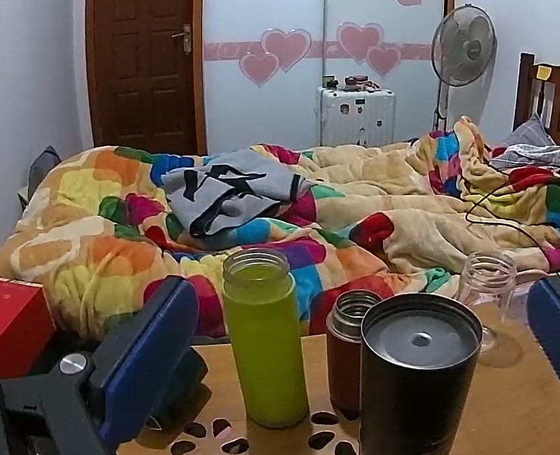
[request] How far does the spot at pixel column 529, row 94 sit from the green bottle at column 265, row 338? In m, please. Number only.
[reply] 1.752
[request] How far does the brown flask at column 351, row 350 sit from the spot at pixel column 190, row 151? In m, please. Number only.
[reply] 2.711
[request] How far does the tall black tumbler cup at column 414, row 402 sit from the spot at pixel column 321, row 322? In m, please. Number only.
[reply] 0.504
